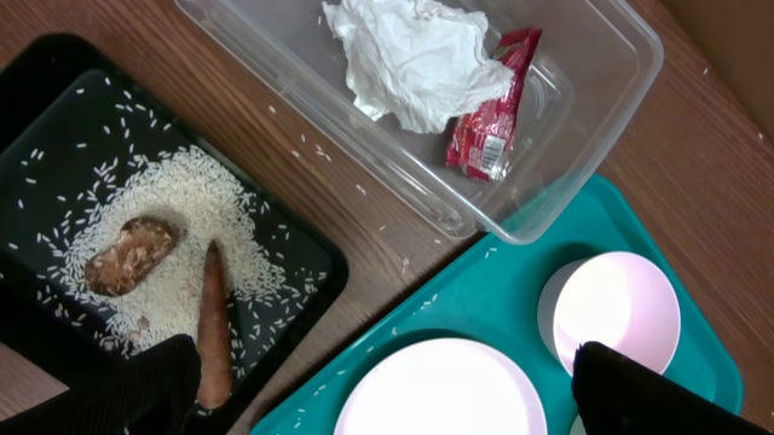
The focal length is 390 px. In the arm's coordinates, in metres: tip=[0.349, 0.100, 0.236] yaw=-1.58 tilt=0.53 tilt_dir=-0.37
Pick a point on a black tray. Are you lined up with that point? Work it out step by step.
Black tray: at (55, 119)
Spot straight below the gripper: (329, 268)
Offset right in the image ≈ -0.206 m
Offset up in the image ≈ 0.114 m
Image right, in the arm's axes = (cos(yaw), sin(yaw)) = (cos(-1.58), sin(-1.58)) = (-0.009, -1.000)
Image up, in the arm's axes = (-sin(yaw), cos(yaw)) = (1.000, -0.009)
Move = offset right × image right + offset up × image up = -0.206 × (-0.009, -1.000) + 0.114 × (1.000, -0.009) = (0.116, 0.205) m
Target = tip + move = (0.349, 0.100) + (0.116, 0.205) = (0.465, 0.305) m
Distance to move = √(0.116² + 0.205²) = 0.236 m
Lined up (within 0.02 m)? 0.236 ≥ 0.02, so no
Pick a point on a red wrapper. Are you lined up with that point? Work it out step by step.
Red wrapper: at (485, 128)
Spot straight below the gripper: (329, 268)
Offset right in the image ≈ 0.128 m
Offset up in the image ≈ 0.118 m
Image right, in the arm's axes = (cos(yaw), sin(yaw)) = (cos(-1.58), sin(-1.58)) = (-0.009, -1.000)
Image up, in the arm's axes = (-sin(yaw), cos(yaw)) = (1.000, -0.009)
Move = offset right × image right + offset up × image up = 0.128 × (-0.009, -1.000) + 0.118 × (1.000, -0.009) = (0.117, -0.129) m
Target = tip + move = (0.349, 0.100) + (0.117, -0.129) = (0.466, -0.029) m
Distance to move = √(0.117² + (-0.129)²) = 0.174 m
Lined up (within 0.02 m)? 0.174 ≥ 0.02, so no
